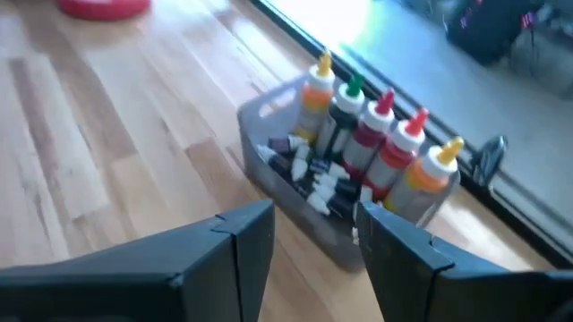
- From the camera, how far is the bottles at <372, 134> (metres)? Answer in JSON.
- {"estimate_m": 0.294}
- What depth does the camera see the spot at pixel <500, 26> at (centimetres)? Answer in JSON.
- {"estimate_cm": 220.2}
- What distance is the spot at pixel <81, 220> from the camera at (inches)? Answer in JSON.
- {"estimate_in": 10.7}
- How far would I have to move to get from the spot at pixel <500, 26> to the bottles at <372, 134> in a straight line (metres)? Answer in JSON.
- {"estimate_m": 2.637}
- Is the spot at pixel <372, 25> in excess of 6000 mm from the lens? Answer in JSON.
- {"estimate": false}
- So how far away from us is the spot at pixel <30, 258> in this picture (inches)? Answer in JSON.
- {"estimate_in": 9.7}
